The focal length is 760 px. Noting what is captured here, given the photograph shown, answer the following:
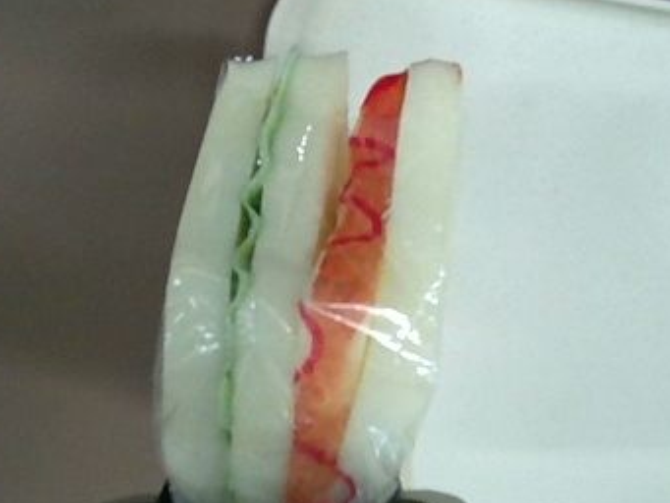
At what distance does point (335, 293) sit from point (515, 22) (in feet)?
0.546

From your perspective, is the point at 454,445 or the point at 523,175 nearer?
the point at 523,175

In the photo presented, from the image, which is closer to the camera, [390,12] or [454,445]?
[390,12]

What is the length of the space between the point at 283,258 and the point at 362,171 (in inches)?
1.05

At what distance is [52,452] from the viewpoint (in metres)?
0.345

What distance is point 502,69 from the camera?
0.270m

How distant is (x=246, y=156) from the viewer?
0.503ft

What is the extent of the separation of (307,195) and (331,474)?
0.169 ft

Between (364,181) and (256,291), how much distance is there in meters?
0.032

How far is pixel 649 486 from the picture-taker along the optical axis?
33.7 cm

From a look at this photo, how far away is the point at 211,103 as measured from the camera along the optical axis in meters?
0.282

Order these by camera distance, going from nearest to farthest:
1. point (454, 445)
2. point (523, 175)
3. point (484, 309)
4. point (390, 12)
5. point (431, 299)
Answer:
point (431, 299)
point (390, 12)
point (523, 175)
point (484, 309)
point (454, 445)

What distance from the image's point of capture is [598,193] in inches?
11.26

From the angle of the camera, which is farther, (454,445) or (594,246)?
(454,445)

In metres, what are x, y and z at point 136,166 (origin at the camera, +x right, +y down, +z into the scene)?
(-0.075, -0.033, 0.292)

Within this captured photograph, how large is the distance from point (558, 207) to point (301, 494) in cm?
19.2

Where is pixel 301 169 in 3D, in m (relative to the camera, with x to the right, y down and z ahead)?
(-0.006, -0.016, 0.150)

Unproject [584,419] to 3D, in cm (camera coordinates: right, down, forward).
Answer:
(10.7, 7.2, 32.4)

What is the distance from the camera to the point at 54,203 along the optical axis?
11.79 inches

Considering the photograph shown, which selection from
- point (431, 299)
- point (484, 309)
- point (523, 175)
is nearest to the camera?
point (431, 299)

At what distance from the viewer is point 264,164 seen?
0.151 meters

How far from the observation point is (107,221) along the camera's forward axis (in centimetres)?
30.2

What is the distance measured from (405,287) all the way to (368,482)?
34 millimetres
